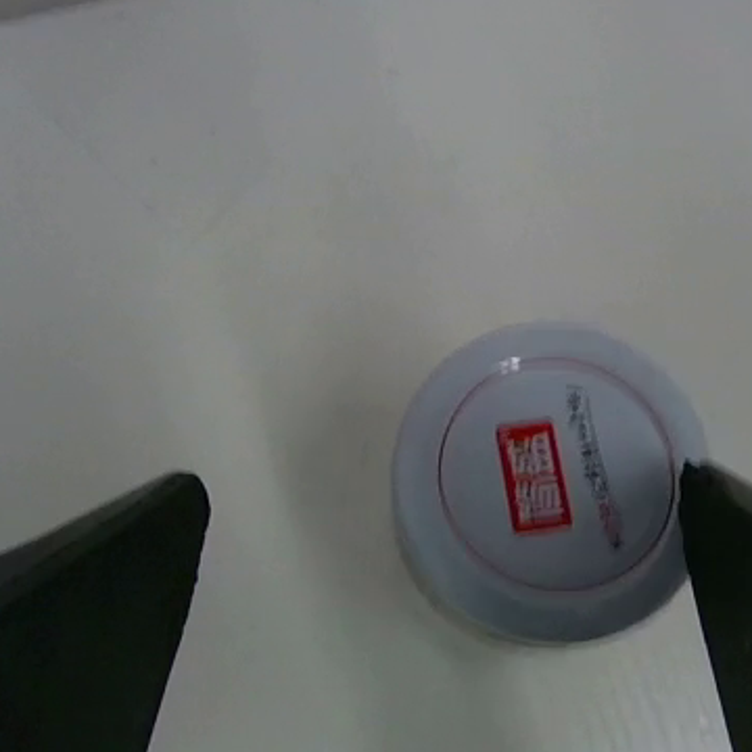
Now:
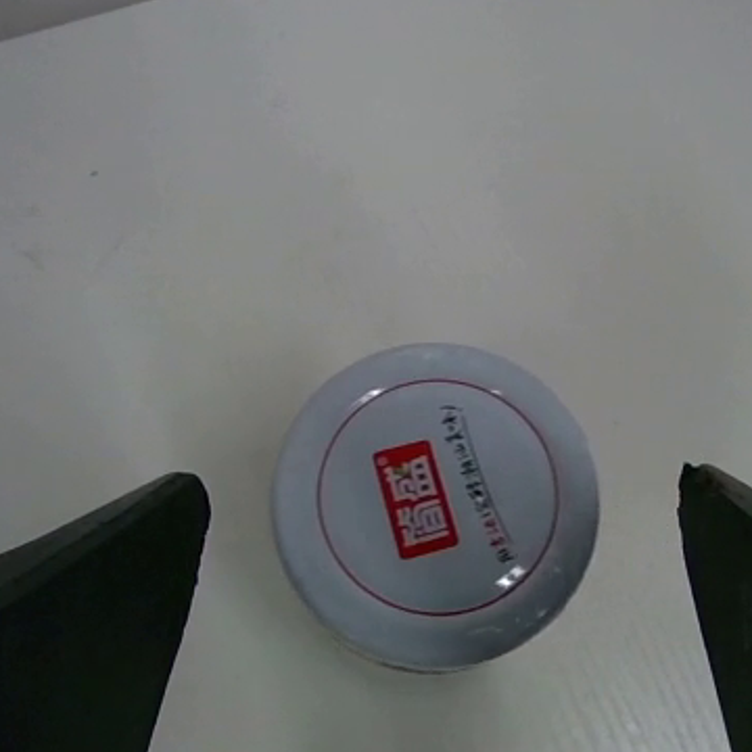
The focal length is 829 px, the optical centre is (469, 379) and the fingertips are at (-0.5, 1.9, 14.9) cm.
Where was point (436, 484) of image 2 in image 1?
[554, 462]
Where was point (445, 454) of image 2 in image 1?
[567, 433]
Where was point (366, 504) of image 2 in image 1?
[486, 477]
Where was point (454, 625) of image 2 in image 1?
[564, 602]
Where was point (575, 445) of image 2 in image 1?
[692, 434]
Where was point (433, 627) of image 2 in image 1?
[544, 603]
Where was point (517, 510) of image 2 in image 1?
[632, 494]
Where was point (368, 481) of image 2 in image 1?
[489, 455]
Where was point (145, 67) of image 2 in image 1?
[265, 28]
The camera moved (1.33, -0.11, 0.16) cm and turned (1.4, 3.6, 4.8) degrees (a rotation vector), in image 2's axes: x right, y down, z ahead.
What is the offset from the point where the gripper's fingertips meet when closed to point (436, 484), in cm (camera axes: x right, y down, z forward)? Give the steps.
Same point in image 1: (554, 462)
Lens distortion: small
Corrected for the turn = (554, 462) rotated by (-1.4, -3.6, -4.8) degrees = (509, 477)
Disparity in x = 509 − 436 = 73 px
Pixels from centre = 509 − 469 = 40 px
Depth = (focal length × move right − pixels from centre × move ahead) ÷ disparity = (829 × 1.33 − 40 × 0.16) ÷ 73 = (1102.57 − 6.4) ÷ 73 = 1096.17 ÷ 73 = 15.0 cm
Right of the camera = (x − centre x) × depth ÷ focal length = (436 − 469) × 15.0 ÷ 829 = -0.6 cm
Down from the camera = (y − centre y) × depth ÷ focal length = (484 − 379) × 15.0 ÷ 829 = 1.9 cm
Offset = (right, down, depth) − fingertips = (-0.6, 1.9, 15.0) − (-0.5, 1.9, 14.9) = (-0.1, 0.0, 0.1) cm
If I closed now, would that point be between the fingertips? yes
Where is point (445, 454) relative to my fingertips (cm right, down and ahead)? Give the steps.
Same point in image 1: (567, 433)
Lens distortion: small
Corrected for the turn = (567, 433) rotated by (-1.4, -3.6, -4.8) degrees = (520, 447)
Disparity in x = 520 − 445 = 75 px
Pixels from centre = 520 − 469 = 51 px
Depth = (focal length × move right − pixels from centre × move ahead) ÷ disparity = (829 × 1.33 − 51 × 0.16) ÷ 75 = (1102.57 − 8.16) ÷ 75 = 1094.41 ÷ 75 = 14.6 cm
Right of the camera = (x − centre x) × depth ÷ focal length = (445 − 469) × 14.6 ÷ 829 = -0.4 cm
Down from the camera = (y − centre y) × depth ÷ focal length = (454 − 379) × 14.6 ÷ 829 = 1.3 cm
Offset = (right, down, depth) − fingertips = (-0.4, 1.3, 14.6) − (-0.5, 1.9, 14.9) = (0.1, -0.6, -0.3) cm
If I closed now, would that point be between the fingertips? yes
